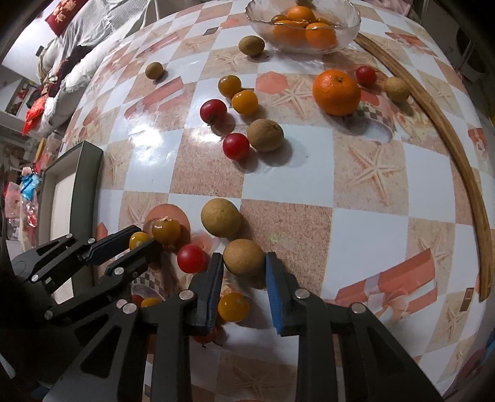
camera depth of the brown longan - 10.5 cm
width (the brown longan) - 2.4 cm
